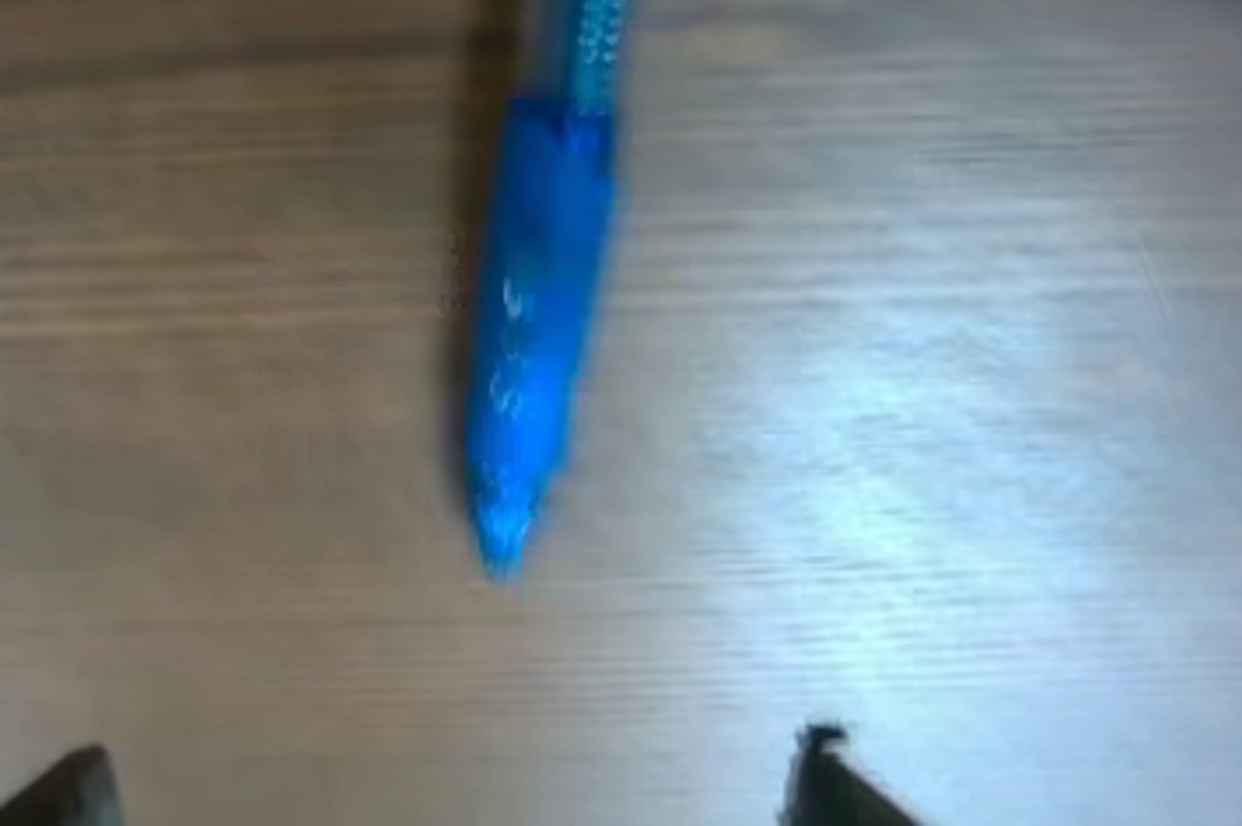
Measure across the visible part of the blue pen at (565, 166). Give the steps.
Real span ≈ 1.1 cm
Opposite edges: (502, 157), (613, 174)
Span in the image = √((613 − 502)² + (174 − 157)²) = 112 px
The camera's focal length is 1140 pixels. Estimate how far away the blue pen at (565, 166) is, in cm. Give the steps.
Depth = focal length × real span ÷ span in the image = 1140 × 1.1 ÷ 112 = 11.2 cm
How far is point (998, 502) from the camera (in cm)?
13.9
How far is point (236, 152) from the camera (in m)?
0.116
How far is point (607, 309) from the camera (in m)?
0.125
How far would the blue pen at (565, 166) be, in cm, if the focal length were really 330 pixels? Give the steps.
Depth = focal length × real span ÷ span in the image = 330 × 1.1 ÷ 112 = 3.2 cm
